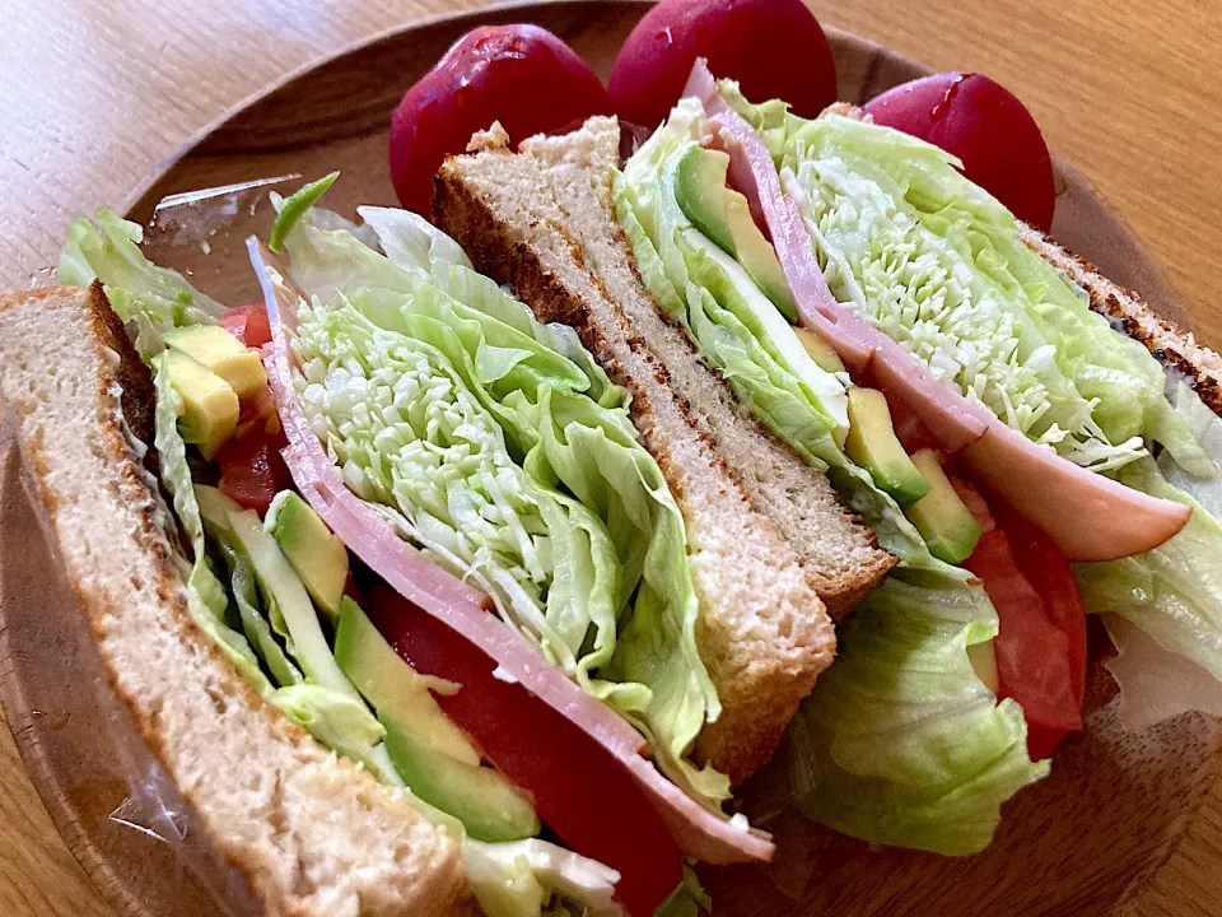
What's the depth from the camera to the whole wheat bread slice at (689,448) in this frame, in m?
Roughly 0.231 m.
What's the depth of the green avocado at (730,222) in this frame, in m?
Roughly 0.251 m.
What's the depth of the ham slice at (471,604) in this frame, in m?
Roughly 0.214 m.
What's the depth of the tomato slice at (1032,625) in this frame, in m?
Roughly 0.241 m.
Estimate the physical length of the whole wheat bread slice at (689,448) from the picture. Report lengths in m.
I make the whole wheat bread slice at (689,448) about 0.110 m.
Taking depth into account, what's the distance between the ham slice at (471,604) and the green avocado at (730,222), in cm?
Straight line: 9.0 cm.
